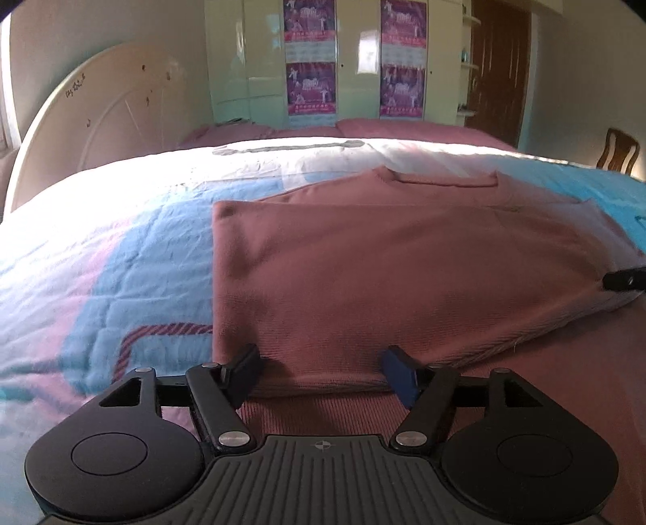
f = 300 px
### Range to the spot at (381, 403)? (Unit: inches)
5.3 in

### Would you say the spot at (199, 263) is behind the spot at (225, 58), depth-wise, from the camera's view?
no

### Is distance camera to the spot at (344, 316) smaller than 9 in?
yes

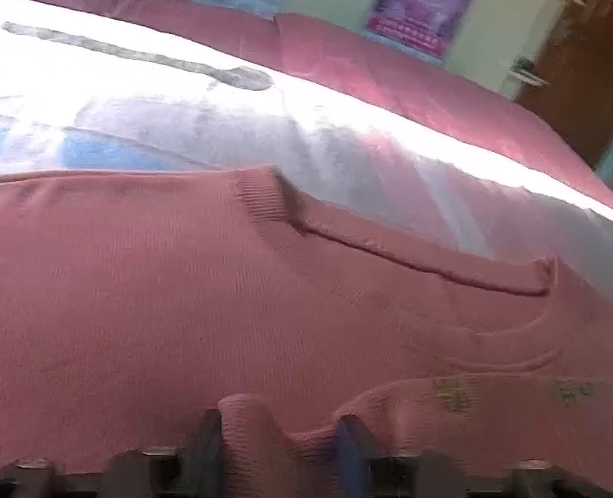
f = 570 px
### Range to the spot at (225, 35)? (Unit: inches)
54.9 in

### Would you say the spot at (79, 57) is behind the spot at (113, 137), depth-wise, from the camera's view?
yes

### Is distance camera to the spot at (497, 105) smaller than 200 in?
yes

